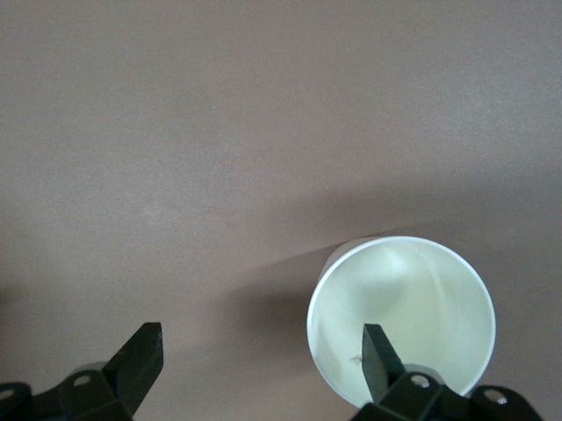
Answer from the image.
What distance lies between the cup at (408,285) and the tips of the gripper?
around 10.2 cm
